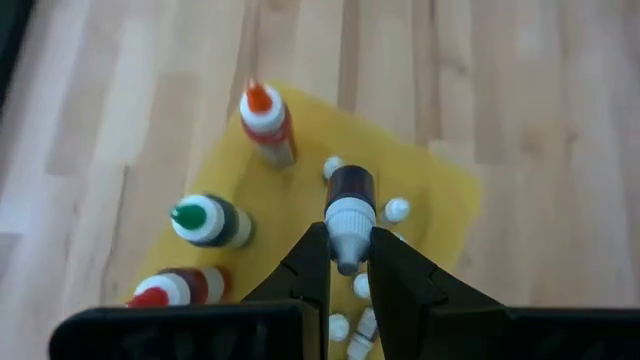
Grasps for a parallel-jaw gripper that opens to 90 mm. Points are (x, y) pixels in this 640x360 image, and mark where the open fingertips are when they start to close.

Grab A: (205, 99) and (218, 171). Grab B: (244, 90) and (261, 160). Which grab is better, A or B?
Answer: B

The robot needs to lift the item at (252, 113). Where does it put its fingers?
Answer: [[216, 124], [314, 110]]

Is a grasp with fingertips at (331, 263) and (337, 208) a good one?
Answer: No

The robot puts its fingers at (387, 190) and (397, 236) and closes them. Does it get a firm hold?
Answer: Yes

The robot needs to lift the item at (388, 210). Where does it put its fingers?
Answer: [[377, 193], [402, 233]]

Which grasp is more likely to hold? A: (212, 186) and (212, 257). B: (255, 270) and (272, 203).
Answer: A

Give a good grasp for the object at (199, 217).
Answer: [[196, 261], [225, 182]]

